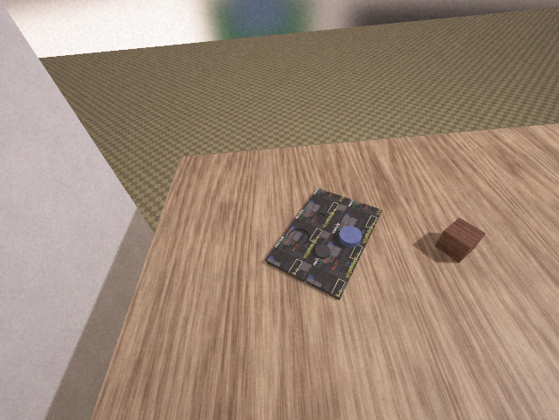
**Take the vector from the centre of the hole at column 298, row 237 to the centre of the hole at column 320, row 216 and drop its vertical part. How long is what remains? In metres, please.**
Approx. 0.061 metres.

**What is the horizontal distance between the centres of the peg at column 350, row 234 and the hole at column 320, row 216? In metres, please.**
Approx. 0.068 metres.

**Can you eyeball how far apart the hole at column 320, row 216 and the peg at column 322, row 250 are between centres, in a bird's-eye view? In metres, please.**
Approx. 0.078 metres.

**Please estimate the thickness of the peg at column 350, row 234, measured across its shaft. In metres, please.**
Approx. 0.036 metres.

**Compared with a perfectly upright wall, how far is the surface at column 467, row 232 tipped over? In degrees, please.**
Approx. 90 deg.

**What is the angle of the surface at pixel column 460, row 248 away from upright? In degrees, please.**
Approx. 1 deg.

